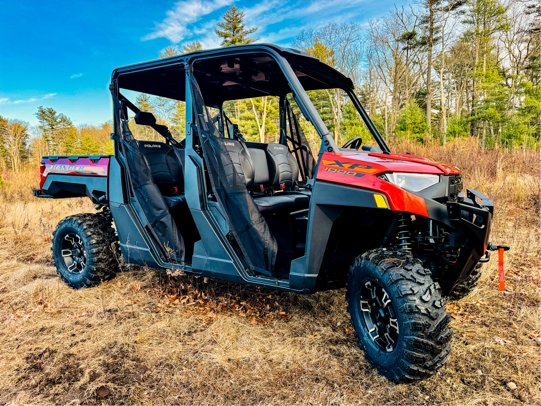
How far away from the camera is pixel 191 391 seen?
93.6 inches

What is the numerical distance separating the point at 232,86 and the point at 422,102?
88.7 ft

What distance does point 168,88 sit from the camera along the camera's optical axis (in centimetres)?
421

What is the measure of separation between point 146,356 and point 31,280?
2.72m

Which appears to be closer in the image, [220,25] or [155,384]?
[155,384]

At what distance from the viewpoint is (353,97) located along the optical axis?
3.66 metres

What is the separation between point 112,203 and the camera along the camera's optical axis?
3.87 metres

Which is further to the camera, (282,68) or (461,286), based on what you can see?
(461,286)

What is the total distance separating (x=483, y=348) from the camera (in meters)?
2.79

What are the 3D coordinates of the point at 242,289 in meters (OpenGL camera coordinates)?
(-0.32, -0.99, -4.02)

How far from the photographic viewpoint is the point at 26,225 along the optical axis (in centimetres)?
691

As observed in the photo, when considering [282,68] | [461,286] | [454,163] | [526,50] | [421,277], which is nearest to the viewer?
[421,277]

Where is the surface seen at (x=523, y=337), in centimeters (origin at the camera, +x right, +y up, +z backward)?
(213, -114, -296)

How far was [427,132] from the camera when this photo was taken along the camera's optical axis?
18719mm

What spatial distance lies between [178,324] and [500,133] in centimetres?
1970

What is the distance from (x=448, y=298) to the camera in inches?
118

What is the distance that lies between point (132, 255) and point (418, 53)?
2834 cm

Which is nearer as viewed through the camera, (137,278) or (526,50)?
(137,278)

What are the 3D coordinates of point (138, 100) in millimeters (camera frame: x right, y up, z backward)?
(-2260, 1750, -6012)

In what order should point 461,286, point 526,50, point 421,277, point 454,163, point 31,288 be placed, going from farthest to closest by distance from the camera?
1. point 526,50
2. point 454,163
3. point 31,288
4. point 461,286
5. point 421,277

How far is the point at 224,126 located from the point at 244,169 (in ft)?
3.65

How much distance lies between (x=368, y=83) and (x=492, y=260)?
26.3 meters

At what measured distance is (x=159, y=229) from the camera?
3.58 m
